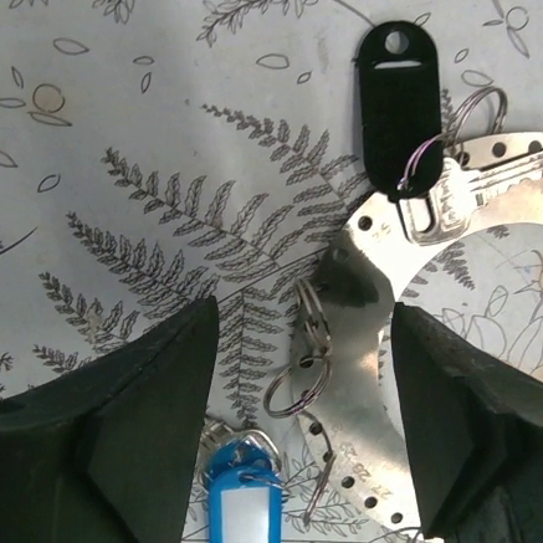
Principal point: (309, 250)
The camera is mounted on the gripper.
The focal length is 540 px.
[request] How is the black-tagged key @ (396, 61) positioned relative to the camera? Give its x, y, z in cm, where the axes are x right, y up, z backward.
[reply] [2.4, 5.2, -14.6]
